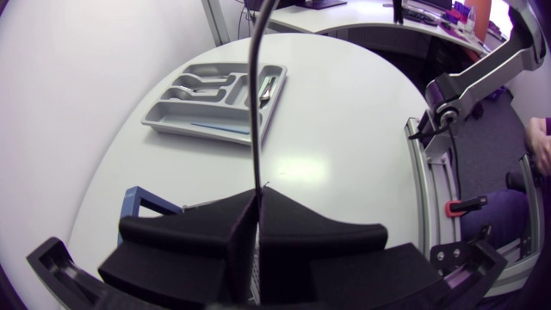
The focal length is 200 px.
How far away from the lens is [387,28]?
5.289 feet

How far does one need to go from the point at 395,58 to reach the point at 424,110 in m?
1.915

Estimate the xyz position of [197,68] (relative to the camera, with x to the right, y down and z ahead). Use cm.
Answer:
(-24.5, -25.3, 62.2)

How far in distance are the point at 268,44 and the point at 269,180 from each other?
1.951 ft

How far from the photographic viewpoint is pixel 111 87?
522 mm

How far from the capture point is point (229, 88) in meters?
0.493

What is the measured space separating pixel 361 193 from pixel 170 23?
1014 mm

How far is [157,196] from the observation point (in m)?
0.179

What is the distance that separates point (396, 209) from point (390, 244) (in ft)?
0.217

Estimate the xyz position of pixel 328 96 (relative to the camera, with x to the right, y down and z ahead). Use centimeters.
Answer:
(15.8, -11.5, 48.0)

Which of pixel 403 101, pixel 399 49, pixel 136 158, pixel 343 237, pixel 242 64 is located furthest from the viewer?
pixel 399 49

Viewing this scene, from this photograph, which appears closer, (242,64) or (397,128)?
(397,128)

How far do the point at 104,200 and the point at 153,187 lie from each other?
0.667ft

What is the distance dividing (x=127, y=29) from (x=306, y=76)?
0.706 metres

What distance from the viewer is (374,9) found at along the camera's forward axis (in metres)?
0.975

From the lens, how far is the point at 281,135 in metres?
0.425

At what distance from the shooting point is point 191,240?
1.49 inches

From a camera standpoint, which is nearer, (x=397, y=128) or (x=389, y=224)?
(x=389, y=224)

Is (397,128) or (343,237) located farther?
(397,128)

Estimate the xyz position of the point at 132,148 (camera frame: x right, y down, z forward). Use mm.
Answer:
(-413, 25, 494)

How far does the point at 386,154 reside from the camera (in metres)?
0.348

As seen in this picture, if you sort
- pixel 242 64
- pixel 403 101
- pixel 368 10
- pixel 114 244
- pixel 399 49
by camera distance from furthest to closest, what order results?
1. pixel 399 49
2. pixel 368 10
3. pixel 242 64
4. pixel 403 101
5. pixel 114 244

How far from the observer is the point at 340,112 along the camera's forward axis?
438 millimetres
